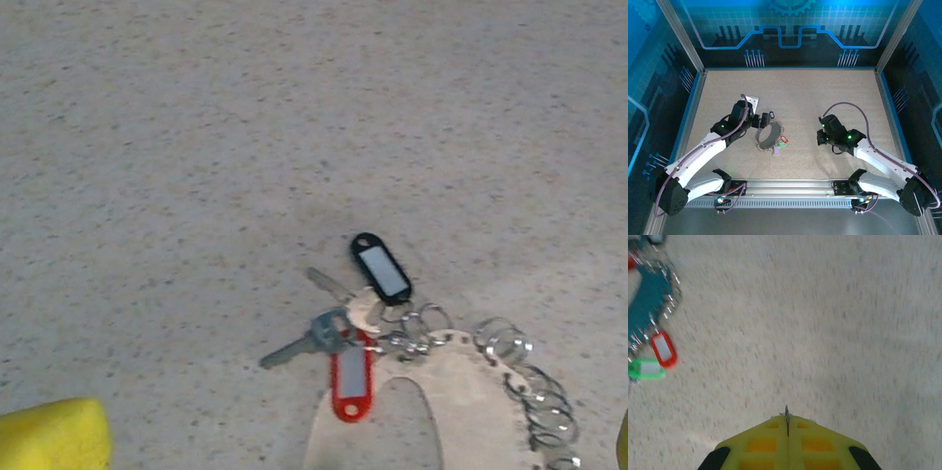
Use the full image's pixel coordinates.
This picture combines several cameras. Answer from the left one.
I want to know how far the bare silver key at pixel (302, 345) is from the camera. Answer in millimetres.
Approx. 280 millimetres.
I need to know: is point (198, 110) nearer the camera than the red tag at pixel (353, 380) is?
No.
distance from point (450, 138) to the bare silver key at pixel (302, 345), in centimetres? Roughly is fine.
Approx. 16 centimetres.
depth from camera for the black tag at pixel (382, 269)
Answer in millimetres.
Approx. 294 millimetres.
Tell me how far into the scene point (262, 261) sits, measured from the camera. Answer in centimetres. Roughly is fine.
Approx. 30 centimetres.
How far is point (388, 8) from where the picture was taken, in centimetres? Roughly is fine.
Approx. 39 centimetres.
